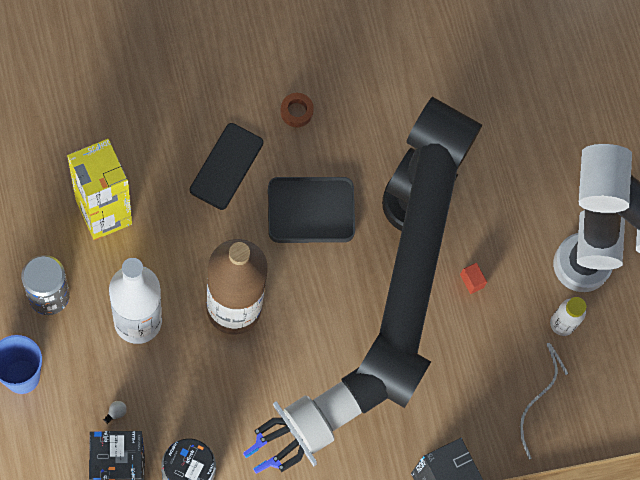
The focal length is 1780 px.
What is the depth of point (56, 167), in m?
2.899
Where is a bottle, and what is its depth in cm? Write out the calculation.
Location: (136, 302)
Endpoints: (111, 303), (160, 298)
Size in the image = √((160 − 111)² + (303 − 298)²) = 49 px
Real size ≈ 7.2 cm
Depth = focal length × real size ÷ size in the image = 1780 × 7.2 ÷ 49 = 261.6 cm
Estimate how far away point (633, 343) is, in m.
2.882
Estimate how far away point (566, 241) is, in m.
2.888
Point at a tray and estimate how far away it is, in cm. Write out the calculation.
Location: (311, 210)
Endpoints: (268, 210), (354, 210)
Size in the image = 354 − 268 = 86 px
Real size ≈ 14.1 cm
Depth = focal length × real size ÷ size in the image = 1780 × 14.1 ÷ 86 = 291.8 cm
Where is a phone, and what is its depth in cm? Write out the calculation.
Location: (226, 166)
Endpoints: (205, 201), (247, 130)
Size in the image = √((247 − 205)² + (201 − 130)²) = 82 px
Real size ≈ 14.0 cm
Depth = focal length × real size ÷ size in the image = 1780 × 14.0 ÷ 82 = 303.9 cm
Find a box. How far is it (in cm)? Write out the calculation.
Location: (116, 455)
Endpoints: (89, 455), (144, 455)
Size in the image = 144 − 89 = 55 px
Real size ≈ 7.9 cm
Depth = focal length × real size ÷ size in the image = 1780 × 7.9 ÷ 55 = 255.7 cm
